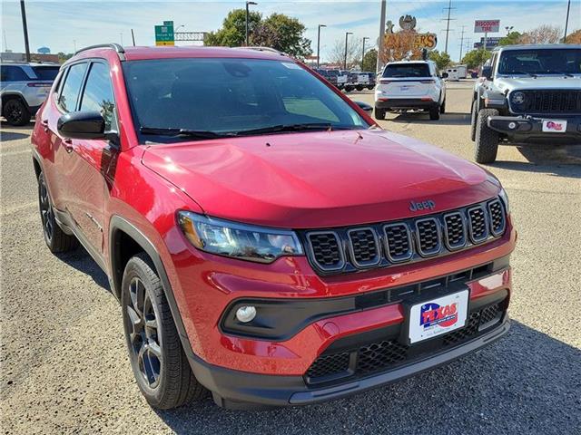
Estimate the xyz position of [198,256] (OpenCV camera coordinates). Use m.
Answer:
(-0.35, 0.15, 1.91)

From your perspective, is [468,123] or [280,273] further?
[468,123]

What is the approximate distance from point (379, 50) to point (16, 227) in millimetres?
30972

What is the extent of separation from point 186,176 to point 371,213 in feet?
2.56

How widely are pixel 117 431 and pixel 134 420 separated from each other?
3.6 inches

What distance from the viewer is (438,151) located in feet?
9.04

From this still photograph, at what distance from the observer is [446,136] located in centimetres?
1211

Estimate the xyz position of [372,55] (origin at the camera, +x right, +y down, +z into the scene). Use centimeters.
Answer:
(1284, -2532, 7956)

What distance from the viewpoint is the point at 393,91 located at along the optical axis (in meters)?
14.8

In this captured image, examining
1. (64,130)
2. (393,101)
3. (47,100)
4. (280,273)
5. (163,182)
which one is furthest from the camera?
(393,101)

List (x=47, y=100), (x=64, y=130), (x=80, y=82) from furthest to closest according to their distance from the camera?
(x=47, y=100)
(x=80, y=82)
(x=64, y=130)

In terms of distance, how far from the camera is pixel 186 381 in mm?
2219

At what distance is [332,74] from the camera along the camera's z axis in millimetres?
35094

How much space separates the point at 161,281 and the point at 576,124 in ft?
24.6

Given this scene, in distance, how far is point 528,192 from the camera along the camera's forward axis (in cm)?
678

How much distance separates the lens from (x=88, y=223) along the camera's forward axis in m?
3.20

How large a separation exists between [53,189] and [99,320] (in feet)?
4.29

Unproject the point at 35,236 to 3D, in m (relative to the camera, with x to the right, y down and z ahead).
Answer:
(-2.59, 0.19, 5.18)

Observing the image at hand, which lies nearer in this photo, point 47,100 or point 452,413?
point 452,413

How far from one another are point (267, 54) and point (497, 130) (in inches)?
211

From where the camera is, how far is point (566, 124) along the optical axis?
762cm

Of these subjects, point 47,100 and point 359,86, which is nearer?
point 47,100

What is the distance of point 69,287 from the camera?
12.8 feet
